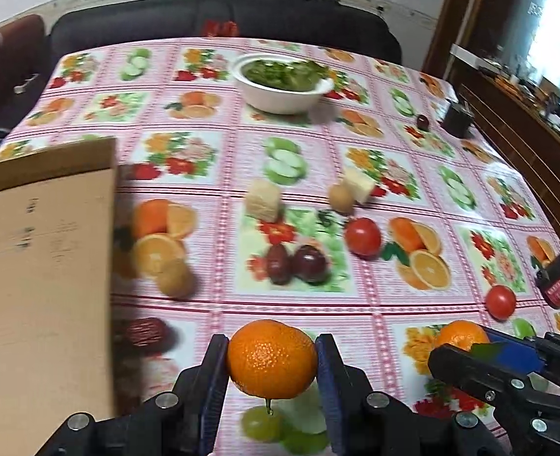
the cardboard tray at (21,296) distance from viewpoint - 172 millimeters
range pixel (334,136) to the black cup at (456,117) - 289 millimeters
camera range to the black cup at (456,117) - 480 millimeters
the small brown fruit at (342,197) depth value - 286 millimeters
the kiwi at (176,279) distance from lens - 197 millimeters
viewer distance to the red date at (147,332) - 168 millimeters
